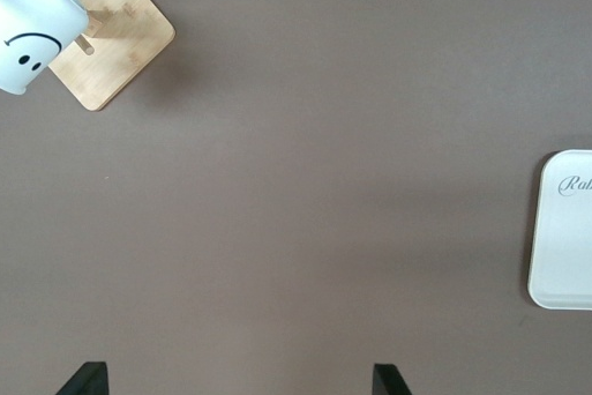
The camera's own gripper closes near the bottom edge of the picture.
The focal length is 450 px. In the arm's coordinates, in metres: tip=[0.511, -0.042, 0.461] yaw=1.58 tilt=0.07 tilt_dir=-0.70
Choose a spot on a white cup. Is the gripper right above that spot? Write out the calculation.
White cup: at (7, 37)
Going straight down, the gripper lands at: (277, 215)
Error right in the image ≈ -0.176 m
Error up in the image ≈ 0.169 m
Image right, in the arm's axes = (cos(yaw), sin(yaw)) = (cos(1.58), sin(1.58)) = (-0.009, 1.000)
Image up, in the arm's axes = (-sin(yaw), cos(yaw)) = (-1.000, -0.009)
Move = error right × image right + error up × image up = -0.176 × (-0.009, 1.000) + 0.169 × (-1.000, -0.009) = (-0.167, -0.178) m
Target = tip + move = (0.511, -0.042) + (-0.167, -0.178) = (0.344, -0.220) m
Distance to move = √((-0.167)² + (-0.178)²) = 0.244 m
Lined up (within 0.02 m)? 0.244 ≥ 0.02, so no
